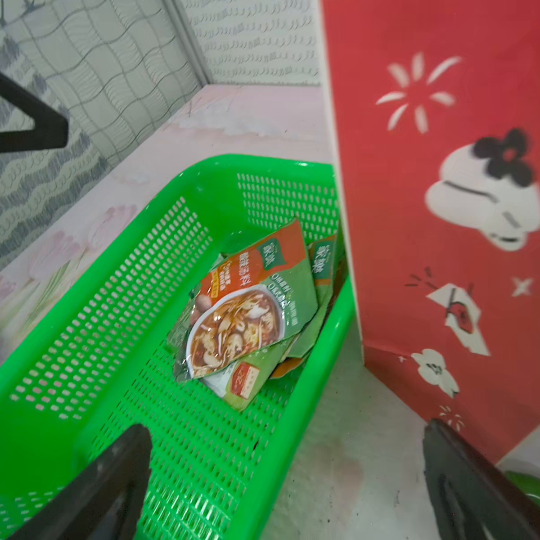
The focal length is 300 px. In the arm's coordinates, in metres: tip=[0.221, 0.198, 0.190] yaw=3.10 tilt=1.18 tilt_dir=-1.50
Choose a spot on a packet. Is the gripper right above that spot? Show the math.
Packet: pixel (252, 304)
Spot straight below the gripper: (345, 497)
Error right in the picture ≈ -0.061 m
Error up in the picture ≈ 0.128 m
Picture right, in the arm's axes = (cos(yaw), sin(yaw)) = (cos(3.10), sin(3.10)) = (-0.999, 0.042)
Picture up, in the arm's axes = (-sin(yaw), cos(yaw)) = (-0.042, -0.999)
Move = error right * picture right + error up * picture up = -0.061 * (-0.999, 0.042) + 0.128 * (-0.042, -0.999) = (0.056, -0.130) m
New position = tip + move = (0.221, 0.198) + (0.056, -0.130) = (0.277, 0.068) m
Distance to move = sqrt(0.056^2 + (-0.130)^2) = 0.142 m
Lined up (within 0.02 m)? 0.142 >= 0.02, so no
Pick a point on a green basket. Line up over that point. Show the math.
Green basket: pixel (84, 381)
Spot straight below the gripper: (345, 497)
Error right in the picture ≈ -0.252 m
Error up in the picture ≈ 0.089 m
Picture right, in the arm's axes = (cos(yaw), sin(yaw)) = (cos(3.10), sin(3.10)) = (-0.999, 0.042)
Picture up, in the arm's axes = (-sin(yaw), cos(yaw)) = (-0.042, -0.999)
Move = error right * picture right + error up * picture up = -0.252 * (-0.999, 0.042) + 0.089 * (-0.042, -0.999) = (0.248, -0.099) m
New position = tip + move = (0.221, 0.198) + (0.248, -0.099) = (0.469, 0.099) m
Distance to move = sqrt(0.248^2 + (-0.099)^2) = 0.267 m
Lined up before the move (within 0.02 m)? 0.267 >= 0.02, so no
